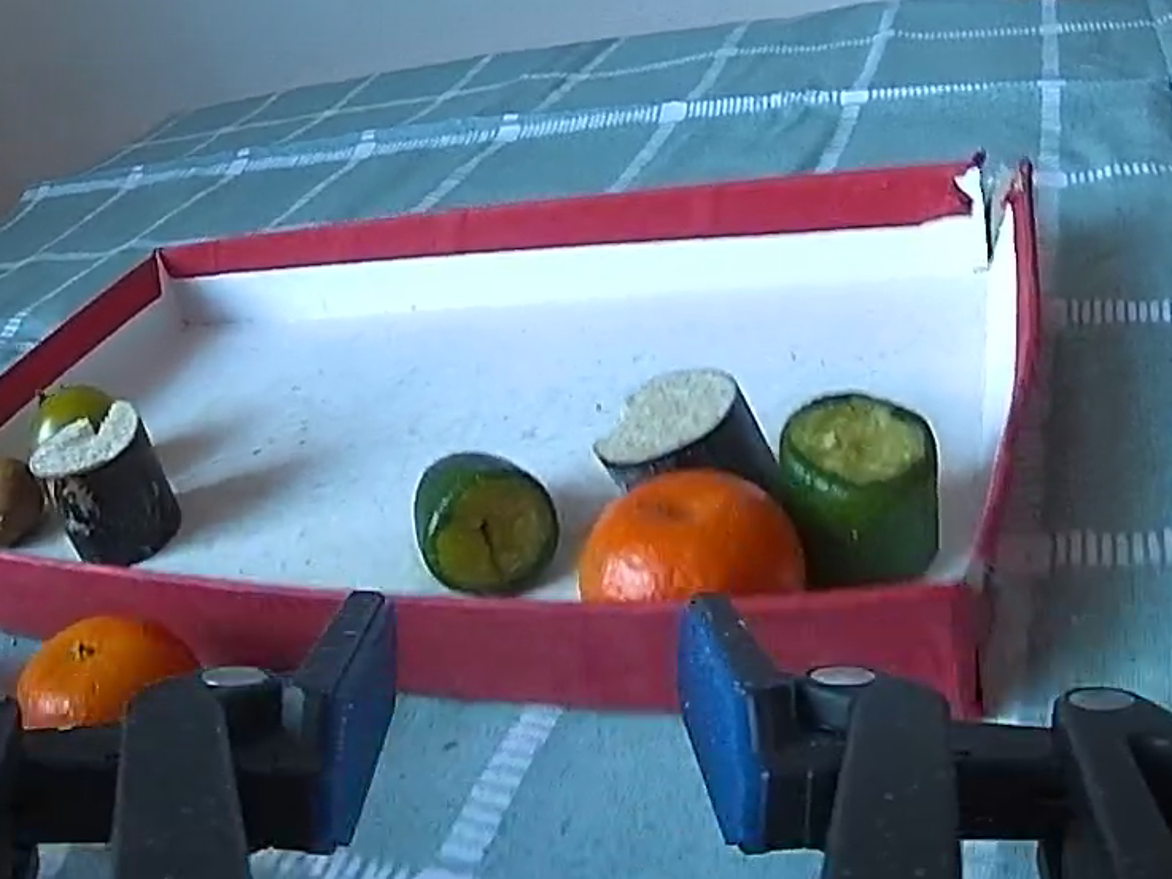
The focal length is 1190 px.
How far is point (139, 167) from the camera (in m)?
0.76
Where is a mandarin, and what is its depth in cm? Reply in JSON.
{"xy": [690, 538], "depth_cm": 21.8}
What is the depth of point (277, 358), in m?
0.41
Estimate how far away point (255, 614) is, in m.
0.24
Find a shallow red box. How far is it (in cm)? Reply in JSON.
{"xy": [565, 650], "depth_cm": 21.7}
